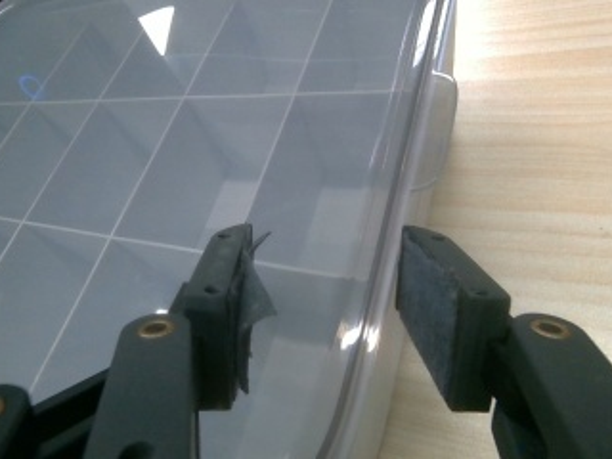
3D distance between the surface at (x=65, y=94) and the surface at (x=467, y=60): 233 millimetres.
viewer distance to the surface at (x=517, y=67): 232 millimetres.
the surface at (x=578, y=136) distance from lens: 201 millimetres.
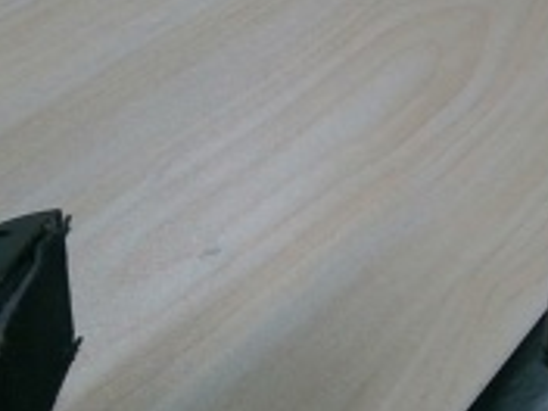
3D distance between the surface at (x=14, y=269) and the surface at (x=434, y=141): 116 millimetres.
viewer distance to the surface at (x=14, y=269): 79 millimetres.
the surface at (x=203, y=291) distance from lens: 138 millimetres.
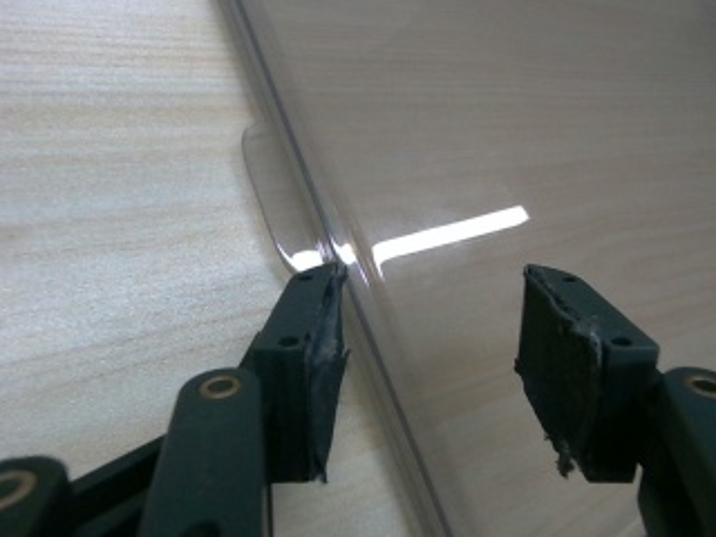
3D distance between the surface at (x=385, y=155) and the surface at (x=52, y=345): 96 millimetres.
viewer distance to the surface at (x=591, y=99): 202 millimetres.
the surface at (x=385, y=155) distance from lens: 145 millimetres.
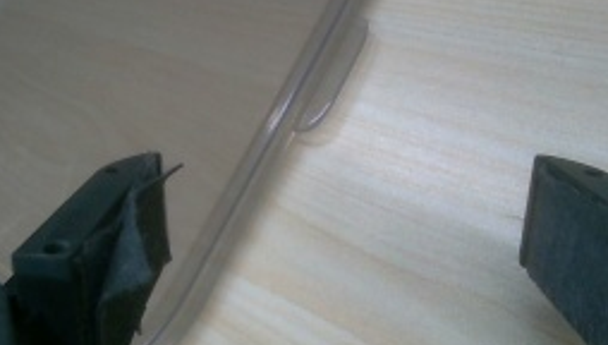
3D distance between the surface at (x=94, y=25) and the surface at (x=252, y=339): 182 millimetres.
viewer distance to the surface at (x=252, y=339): 149 millimetres.
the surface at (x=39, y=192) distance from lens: 219 millimetres.
